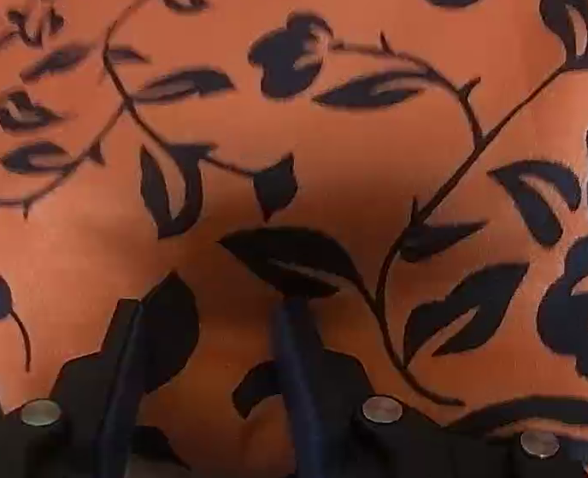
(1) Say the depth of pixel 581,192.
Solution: Roughly 102 mm.
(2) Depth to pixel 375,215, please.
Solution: Depth: 115 mm.
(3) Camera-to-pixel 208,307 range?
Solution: About 120 mm.
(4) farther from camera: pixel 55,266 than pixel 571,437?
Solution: yes
